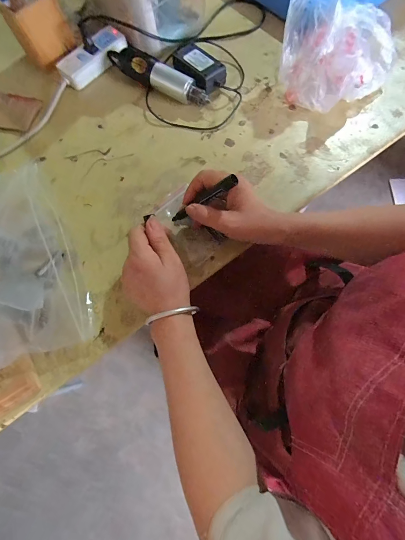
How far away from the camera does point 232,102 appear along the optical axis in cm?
48.6

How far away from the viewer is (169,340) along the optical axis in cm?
31.4

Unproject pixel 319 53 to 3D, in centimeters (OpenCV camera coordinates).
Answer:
(18.0, -33.3, 42.9)

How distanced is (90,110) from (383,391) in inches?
22.79

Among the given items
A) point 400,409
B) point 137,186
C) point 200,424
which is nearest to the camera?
point 400,409

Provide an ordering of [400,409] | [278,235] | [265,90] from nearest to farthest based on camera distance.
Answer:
[400,409]
[278,235]
[265,90]

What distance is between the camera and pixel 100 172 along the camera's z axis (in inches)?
18.03

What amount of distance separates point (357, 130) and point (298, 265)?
9.65 inches

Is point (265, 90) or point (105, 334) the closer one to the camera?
point (105, 334)

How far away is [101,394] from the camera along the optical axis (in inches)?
39.90

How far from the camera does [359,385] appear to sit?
22.0cm

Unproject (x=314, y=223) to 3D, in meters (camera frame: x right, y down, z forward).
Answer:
(0.146, -0.061, 0.365)

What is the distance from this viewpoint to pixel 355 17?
41.3cm

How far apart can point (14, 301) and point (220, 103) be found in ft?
1.46

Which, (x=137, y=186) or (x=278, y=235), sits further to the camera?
(x=137, y=186)

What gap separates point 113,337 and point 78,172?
0.914ft

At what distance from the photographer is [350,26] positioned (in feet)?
1.39

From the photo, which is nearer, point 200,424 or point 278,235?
point 200,424

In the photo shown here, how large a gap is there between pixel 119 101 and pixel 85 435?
1015 mm

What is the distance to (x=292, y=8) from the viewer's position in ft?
1.36

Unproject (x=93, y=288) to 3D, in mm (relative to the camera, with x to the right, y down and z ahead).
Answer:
(-156, 27, 398)

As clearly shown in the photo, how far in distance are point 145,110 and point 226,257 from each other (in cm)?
30.5

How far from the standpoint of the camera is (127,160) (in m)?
0.46
